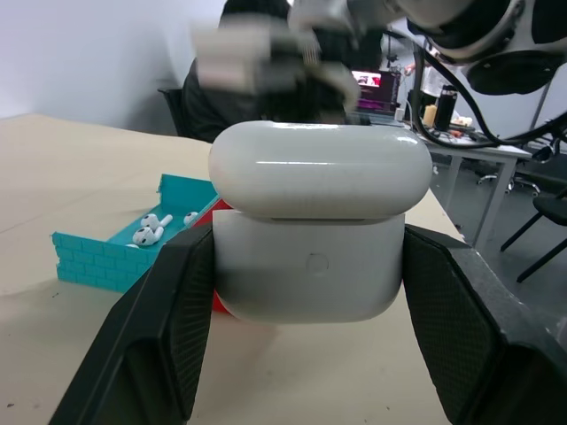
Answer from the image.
Depth to the point at [354, 276], please. Use mm. Roughly is fine. Leave out the unit.
85

How far back from the lens is the point at [314, 174] in mm? Roughly is fine. Leave out the unit.
75

How far from the camera would you say the point at [270, 372] is in mm? Roughly is fine. Leave out the unit.
201

How far away does the point at [414, 163] sit from the point where this was shot in mm? Roughly is fine. Leave out the unit.
77

How far is the point at [419, 180] from me, looking through this camera in mm? Roughly is fine. Leave out the unit.
78

